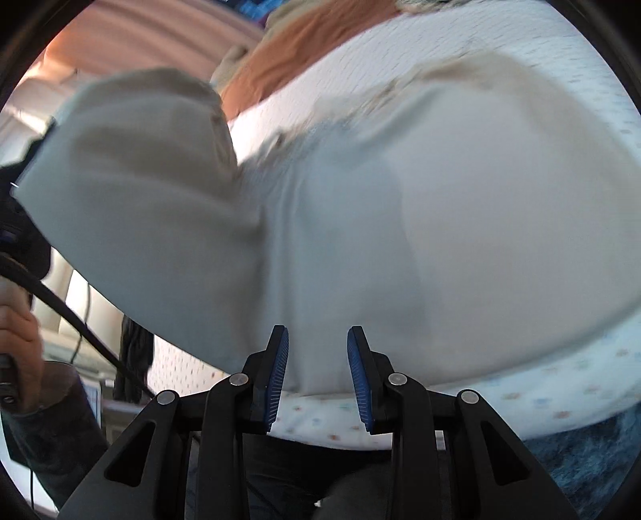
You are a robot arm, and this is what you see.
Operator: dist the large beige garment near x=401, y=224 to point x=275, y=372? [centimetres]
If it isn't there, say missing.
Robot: approximately 12 centimetres
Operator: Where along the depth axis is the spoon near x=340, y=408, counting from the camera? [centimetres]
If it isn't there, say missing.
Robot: missing
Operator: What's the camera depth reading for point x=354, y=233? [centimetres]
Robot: approximately 18 centimetres
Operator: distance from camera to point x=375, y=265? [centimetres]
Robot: approximately 16 centimetres
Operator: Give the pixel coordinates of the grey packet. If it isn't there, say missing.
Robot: missing
